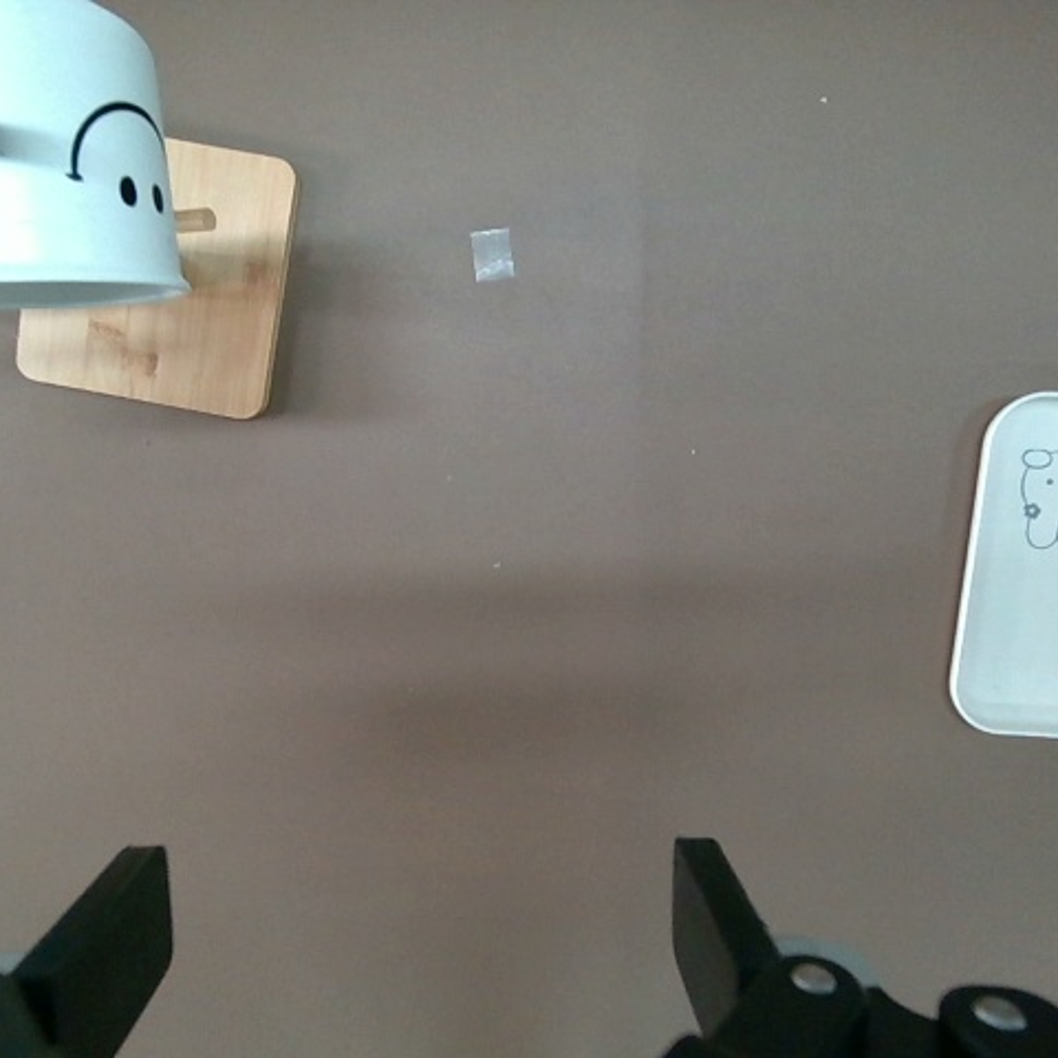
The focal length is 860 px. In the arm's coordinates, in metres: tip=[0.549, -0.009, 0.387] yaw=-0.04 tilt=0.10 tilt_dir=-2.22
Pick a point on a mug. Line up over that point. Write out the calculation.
Mug: at (20, 170)
Spot straight below the gripper: (499, 532)
Gap right in the image ≈ -0.130 m
Gap up in the image ≈ 0.157 m
Image right, in the arm's axes = (cos(yaw), sin(yaw)) = (cos(-0.04), sin(-0.04)) = (0.999, -0.040)
Image up, in the arm's axes = (-sin(yaw), cos(yaw)) = (0.040, 0.999)
Move = gap right * image right + gap up * image up = -0.130 * (0.999, -0.040) + 0.157 * (0.040, 0.999) = (-0.124, 0.162) m
Goal = tip + move = (0.549, -0.009) + (-0.124, 0.162) = (0.425, 0.153) m
Distance to move = sqrt((-0.124)^2 + 0.162^2) = 0.204 m
Already lined up (within 0.02 m)? 0.204 >= 0.02, so no
